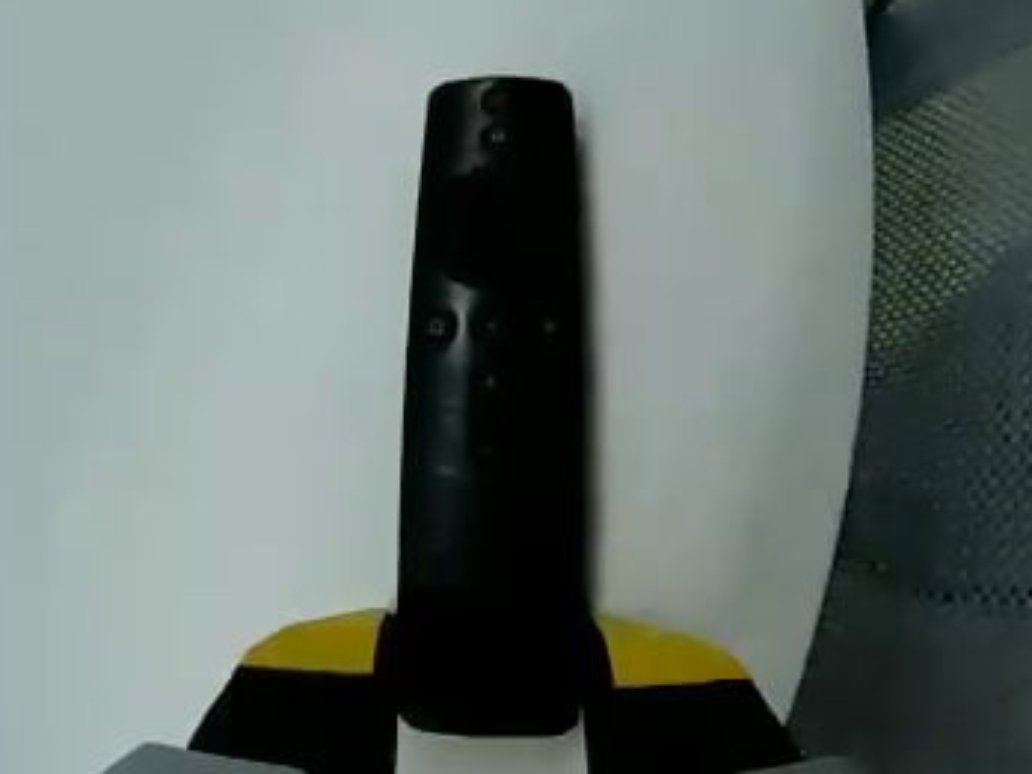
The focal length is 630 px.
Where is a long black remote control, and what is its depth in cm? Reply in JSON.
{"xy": [496, 375], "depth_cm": 11.9}
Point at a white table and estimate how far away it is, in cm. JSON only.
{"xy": [114, 194], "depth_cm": 16.5}
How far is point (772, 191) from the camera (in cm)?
15.6
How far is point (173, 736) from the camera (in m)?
0.11
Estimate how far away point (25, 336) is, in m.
0.15
